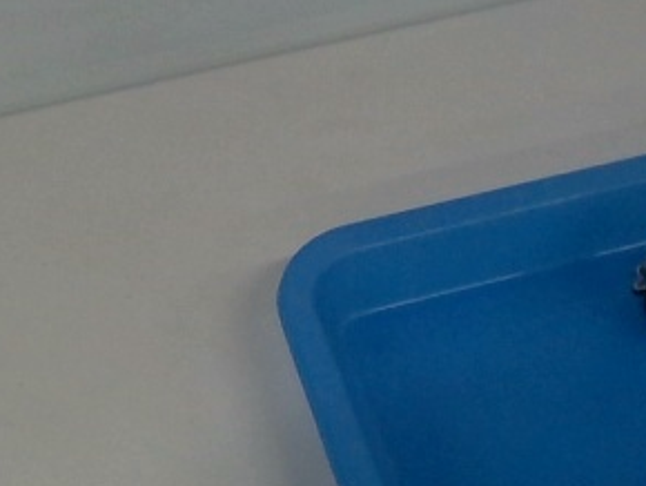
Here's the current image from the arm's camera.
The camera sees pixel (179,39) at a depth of 47.3 centimeters.
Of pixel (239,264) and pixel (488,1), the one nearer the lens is pixel (239,264).
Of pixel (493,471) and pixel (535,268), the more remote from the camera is pixel (535,268).
